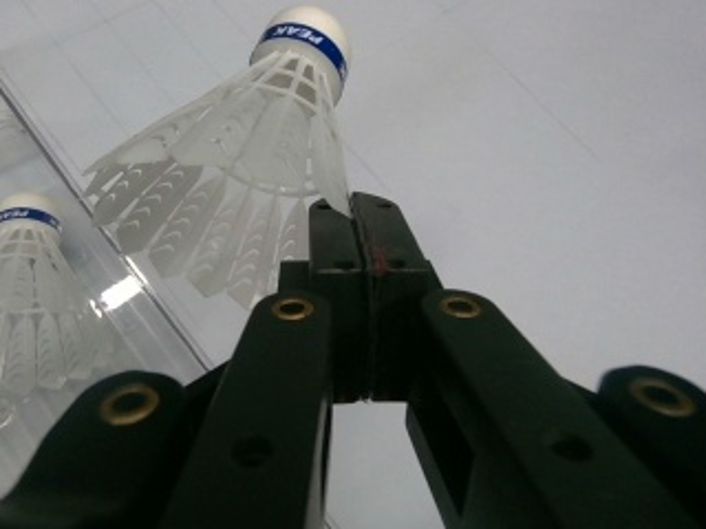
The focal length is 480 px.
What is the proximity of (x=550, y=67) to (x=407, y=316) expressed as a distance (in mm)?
285

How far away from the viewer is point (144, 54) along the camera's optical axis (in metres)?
0.26

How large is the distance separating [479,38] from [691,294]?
19.5cm

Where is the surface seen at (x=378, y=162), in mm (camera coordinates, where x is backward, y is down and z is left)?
(-262, -56, -13)

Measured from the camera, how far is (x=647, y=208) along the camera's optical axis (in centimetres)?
28.8

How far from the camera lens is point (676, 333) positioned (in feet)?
0.86

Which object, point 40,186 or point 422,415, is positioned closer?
point 422,415

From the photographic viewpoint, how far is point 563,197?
279 millimetres

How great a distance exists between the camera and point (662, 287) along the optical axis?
0.27 meters

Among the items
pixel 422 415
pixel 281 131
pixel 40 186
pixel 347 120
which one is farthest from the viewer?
pixel 347 120

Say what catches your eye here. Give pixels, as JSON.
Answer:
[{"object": "blue band", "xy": [307, 38]}]

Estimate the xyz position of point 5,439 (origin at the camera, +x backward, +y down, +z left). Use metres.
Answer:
(-0.183, 0.071, 0.140)

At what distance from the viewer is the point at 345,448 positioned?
209mm

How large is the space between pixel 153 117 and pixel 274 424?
0.23 metres

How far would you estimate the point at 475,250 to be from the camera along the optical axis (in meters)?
0.26

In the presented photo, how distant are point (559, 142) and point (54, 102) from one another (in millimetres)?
282

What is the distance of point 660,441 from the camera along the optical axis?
0.187ft

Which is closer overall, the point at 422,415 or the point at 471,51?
the point at 422,415
